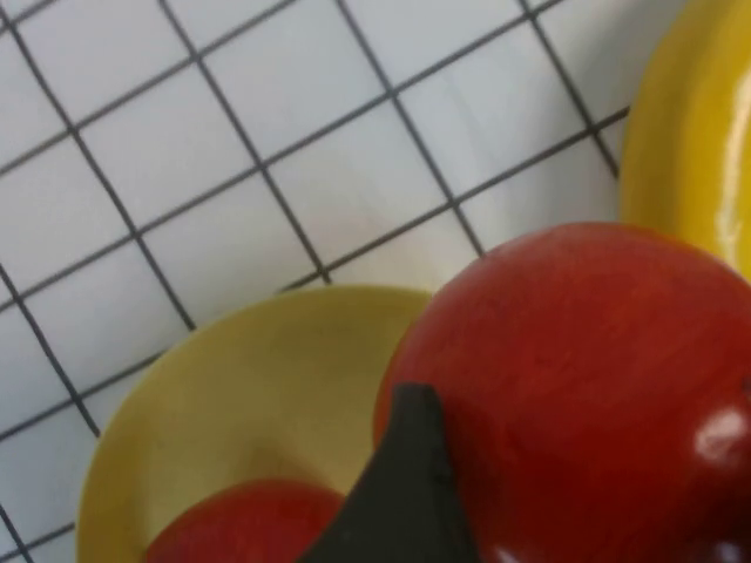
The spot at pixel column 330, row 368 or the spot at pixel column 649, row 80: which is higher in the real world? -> the spot at pixel column 649, row 80
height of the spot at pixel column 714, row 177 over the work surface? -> 1.4 inches
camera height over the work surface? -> 8.9 inches
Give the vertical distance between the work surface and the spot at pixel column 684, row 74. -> 1.2 inches
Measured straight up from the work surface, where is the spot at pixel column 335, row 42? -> 0.0 inches
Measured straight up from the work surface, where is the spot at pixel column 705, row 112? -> 1.4 inches
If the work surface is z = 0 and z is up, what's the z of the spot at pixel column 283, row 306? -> 0.7 inches
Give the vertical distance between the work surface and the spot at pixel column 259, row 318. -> 0.6 inches
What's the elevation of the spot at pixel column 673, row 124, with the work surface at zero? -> 1.3 inches
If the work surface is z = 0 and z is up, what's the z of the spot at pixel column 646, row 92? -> 0.9 inches
